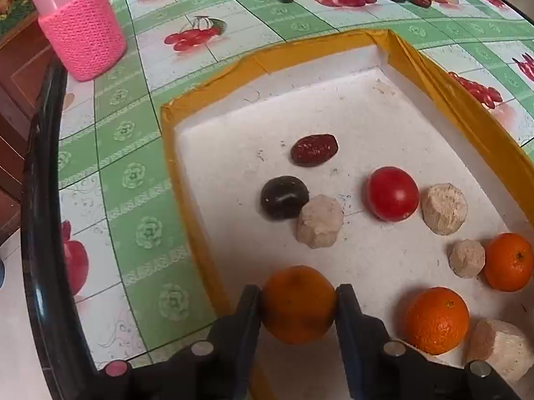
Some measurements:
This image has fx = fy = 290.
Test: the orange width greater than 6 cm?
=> No.
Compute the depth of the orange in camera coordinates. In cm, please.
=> ~10.3 cm.
